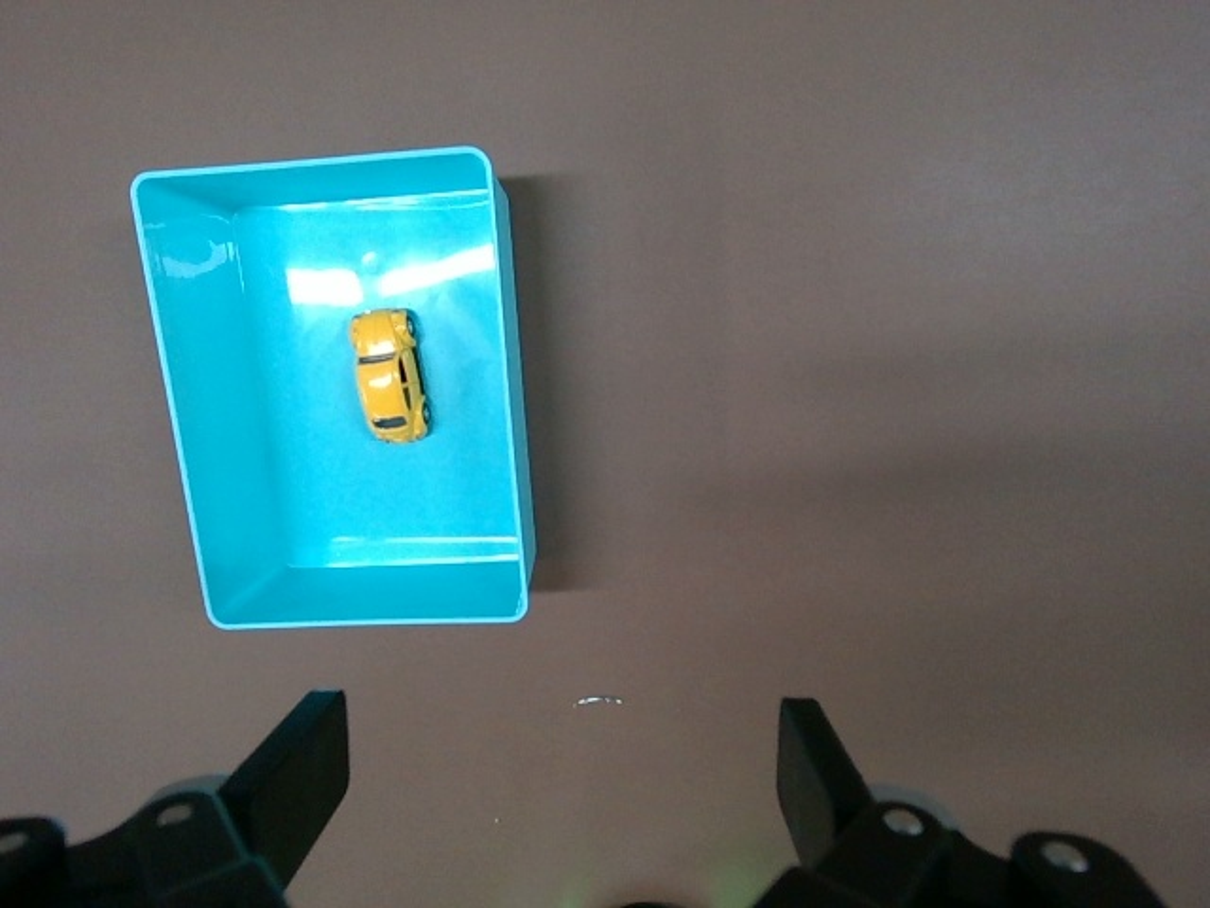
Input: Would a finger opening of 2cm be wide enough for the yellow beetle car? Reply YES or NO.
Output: NO
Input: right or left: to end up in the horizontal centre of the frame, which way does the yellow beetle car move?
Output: right
